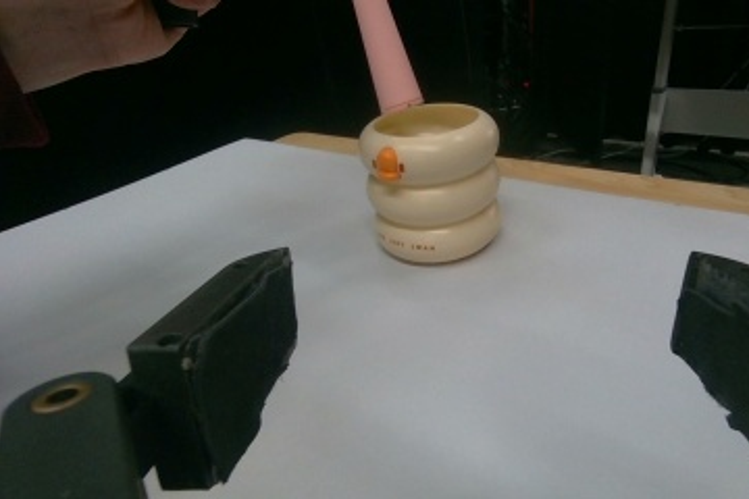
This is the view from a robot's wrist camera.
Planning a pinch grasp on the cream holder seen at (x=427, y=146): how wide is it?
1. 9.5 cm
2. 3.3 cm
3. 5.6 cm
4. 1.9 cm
1. 9.5 cm
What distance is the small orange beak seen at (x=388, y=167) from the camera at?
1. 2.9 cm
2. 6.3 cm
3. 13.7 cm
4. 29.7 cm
4. 29.7 cm
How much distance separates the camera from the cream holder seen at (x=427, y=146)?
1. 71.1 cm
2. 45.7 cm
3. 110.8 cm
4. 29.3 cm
4. 29.3 cm
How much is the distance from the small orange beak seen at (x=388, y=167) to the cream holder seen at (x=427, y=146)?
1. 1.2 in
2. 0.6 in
1. 1.2 in
